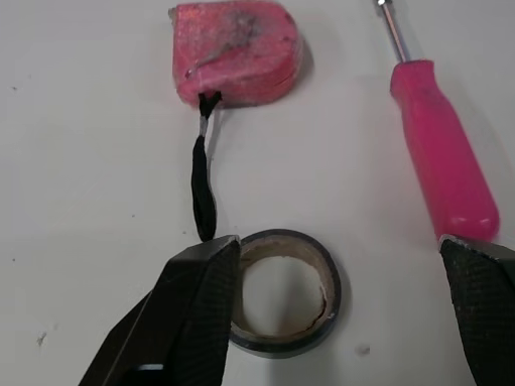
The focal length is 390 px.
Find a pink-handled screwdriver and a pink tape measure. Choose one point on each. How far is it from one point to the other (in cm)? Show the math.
Pink-handled screwdriver: pixel (440, 158), depth ≈ 13.8 cm
Pink tape measure: pixel (234, 51), depth ≈ 16.8 cm
Gap across the image ≈ 9.3 cm
Depth gap = 16.8 − 13.8 = 3.0 cm
Straight-line distance = √(gap across the image² + depth gap²) = √(9.3² + 3.0²) = 9.8 cm
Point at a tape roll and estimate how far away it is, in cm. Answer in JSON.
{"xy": [282, 346], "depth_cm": 11.5}
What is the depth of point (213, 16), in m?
0.180
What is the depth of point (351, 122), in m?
0.166
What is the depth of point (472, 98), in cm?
17.1
